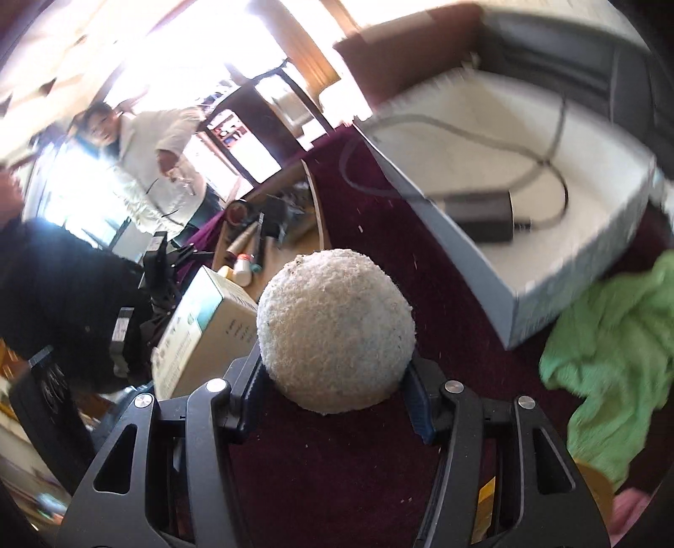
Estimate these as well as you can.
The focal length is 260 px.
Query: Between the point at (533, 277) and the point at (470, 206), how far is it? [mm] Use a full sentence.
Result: The distance from the point at (470, 206) to the point at (533, 277) is 87 mm.
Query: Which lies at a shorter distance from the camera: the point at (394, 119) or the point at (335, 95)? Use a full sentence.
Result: Between the point at (394, 119) and the point at (335, 95), the lens is nearest to the point at (394, 119).
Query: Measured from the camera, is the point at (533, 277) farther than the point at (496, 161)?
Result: no
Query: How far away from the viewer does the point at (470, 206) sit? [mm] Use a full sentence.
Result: The range from the camera to the point at (470, 206) is 209 mm.
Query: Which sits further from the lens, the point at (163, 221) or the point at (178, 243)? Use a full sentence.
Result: Ranking the point at (178, 243) and the point at (163, 221) by depth, the farther comes out as the point at (178, 243).
